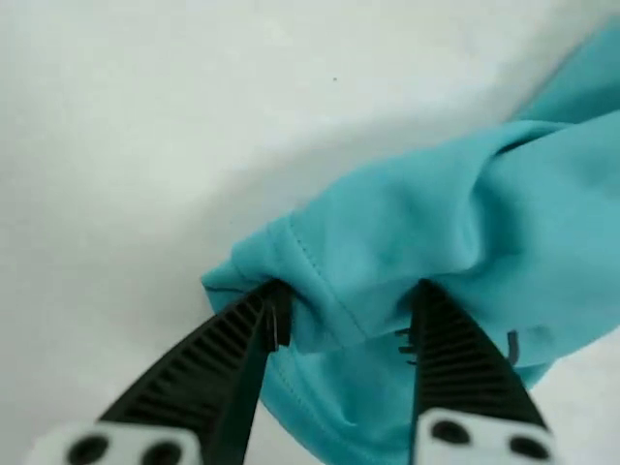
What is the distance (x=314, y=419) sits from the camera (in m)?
0.159

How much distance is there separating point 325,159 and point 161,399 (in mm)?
81

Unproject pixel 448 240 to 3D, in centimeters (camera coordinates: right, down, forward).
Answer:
(3.8, 0.2, 11.9)

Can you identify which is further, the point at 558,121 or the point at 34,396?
the point at 34,396

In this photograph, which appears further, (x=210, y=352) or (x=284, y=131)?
(x=284, y=131)

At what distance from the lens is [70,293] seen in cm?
15.5

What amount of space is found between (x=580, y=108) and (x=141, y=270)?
14.5 centimetres

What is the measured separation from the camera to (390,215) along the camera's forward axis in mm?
124

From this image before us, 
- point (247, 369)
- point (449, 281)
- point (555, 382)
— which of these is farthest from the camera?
point (555, 382)

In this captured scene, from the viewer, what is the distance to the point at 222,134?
0.133m

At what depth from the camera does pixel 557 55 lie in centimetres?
12.2

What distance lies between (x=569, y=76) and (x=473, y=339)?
7.9cm

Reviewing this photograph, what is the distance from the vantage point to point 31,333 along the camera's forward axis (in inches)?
6.39

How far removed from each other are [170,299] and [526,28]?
0.456 feet

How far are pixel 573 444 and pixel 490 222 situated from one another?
119mm

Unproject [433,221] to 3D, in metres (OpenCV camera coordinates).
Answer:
(0.034, -0.003, 0.120)

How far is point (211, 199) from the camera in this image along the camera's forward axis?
0.461ft

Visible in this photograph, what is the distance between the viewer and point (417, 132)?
13.1 centimetres

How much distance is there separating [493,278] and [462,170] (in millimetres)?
32

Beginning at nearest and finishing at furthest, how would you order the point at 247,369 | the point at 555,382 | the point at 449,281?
the point at 247,369
the point at 449,281
the point at 555,382

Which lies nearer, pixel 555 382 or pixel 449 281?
pixel 449 281

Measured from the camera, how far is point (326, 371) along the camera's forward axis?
157 mm

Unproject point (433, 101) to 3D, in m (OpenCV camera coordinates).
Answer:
(0.036, -0.038, 0.127)
